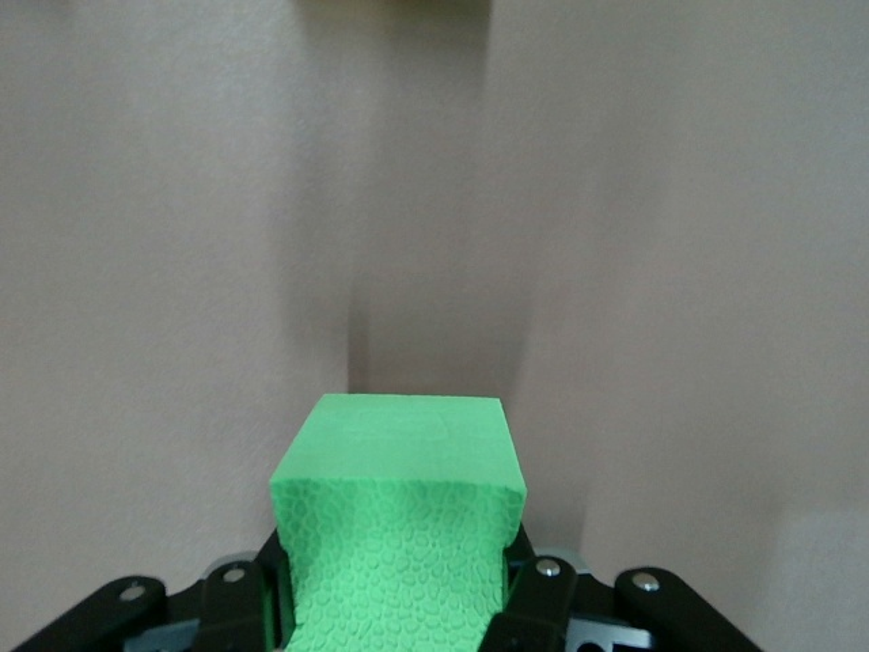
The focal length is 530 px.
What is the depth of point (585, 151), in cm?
20.1
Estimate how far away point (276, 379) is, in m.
0.203
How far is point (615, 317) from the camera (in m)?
0.216
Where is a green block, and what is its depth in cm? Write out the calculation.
Position in the image: (399, 489)
Edge pixels: (277, 522), (519, 522)
Apparent size = 519 - 277 = 242 px
True size ≈ 5.6 cm
Distance from the camera = focal length · true size / apparent size = 530 · 5.6 / 242 = 12.3 cm
